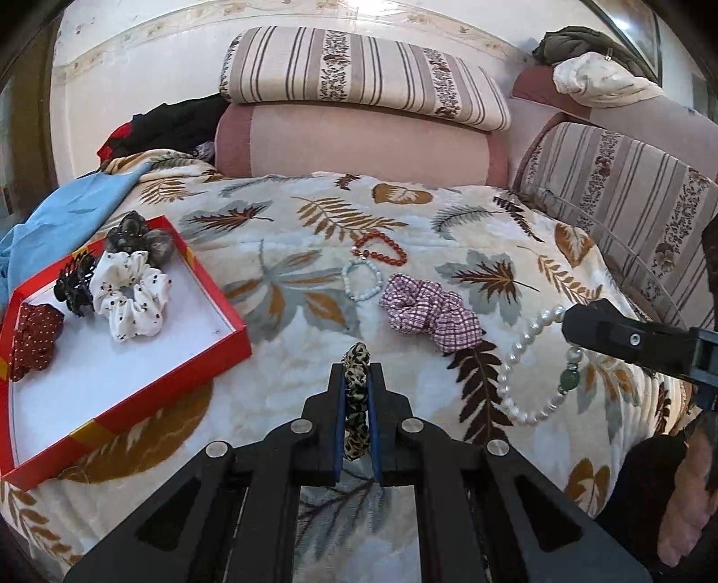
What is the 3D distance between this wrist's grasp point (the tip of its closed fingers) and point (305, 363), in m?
0.078

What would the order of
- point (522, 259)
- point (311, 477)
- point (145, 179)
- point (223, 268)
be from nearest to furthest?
point (311, 477) < point (223, 268) < point (522, 259) < point (145, 179)

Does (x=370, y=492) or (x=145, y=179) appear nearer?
(x=370, y=492)

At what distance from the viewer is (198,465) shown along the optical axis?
0.056m

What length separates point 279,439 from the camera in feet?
0.236

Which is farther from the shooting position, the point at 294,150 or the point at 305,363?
the point at 294,150

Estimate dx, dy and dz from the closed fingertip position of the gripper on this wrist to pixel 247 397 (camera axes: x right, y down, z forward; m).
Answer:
(-0.073, 0.029, 0.035)

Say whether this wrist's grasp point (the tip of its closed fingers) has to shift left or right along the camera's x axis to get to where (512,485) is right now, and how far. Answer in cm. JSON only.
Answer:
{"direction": "right", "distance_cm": 4.0}

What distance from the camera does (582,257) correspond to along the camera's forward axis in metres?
0.409

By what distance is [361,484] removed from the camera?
0.439 feet

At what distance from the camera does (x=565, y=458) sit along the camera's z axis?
5.80 inches

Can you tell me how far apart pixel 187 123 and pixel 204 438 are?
793mm

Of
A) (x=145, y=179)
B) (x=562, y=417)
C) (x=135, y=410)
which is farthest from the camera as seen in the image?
(x=145, y=179)

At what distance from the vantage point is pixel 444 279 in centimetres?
30.8

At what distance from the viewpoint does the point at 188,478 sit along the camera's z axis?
51 mm

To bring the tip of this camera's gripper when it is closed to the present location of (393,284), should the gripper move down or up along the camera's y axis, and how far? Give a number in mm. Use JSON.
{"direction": "up", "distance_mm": 50}

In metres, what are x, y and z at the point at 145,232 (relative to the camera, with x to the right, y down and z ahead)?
(-0.244, -0.079, 0.242)

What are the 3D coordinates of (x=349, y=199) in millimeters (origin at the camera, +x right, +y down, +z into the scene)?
(-14, -173, 451)

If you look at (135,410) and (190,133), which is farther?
(190,133)

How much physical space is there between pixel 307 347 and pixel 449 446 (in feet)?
0.513

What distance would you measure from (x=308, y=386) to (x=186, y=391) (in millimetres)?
86

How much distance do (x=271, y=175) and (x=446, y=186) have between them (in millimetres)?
437

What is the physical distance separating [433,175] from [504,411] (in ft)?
2.017

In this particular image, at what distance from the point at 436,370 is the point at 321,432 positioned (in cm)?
14.9

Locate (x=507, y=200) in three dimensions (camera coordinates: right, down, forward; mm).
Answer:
(364, -243, 568)

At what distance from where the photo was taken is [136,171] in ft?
1.386

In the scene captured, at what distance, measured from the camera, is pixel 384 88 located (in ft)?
1.560
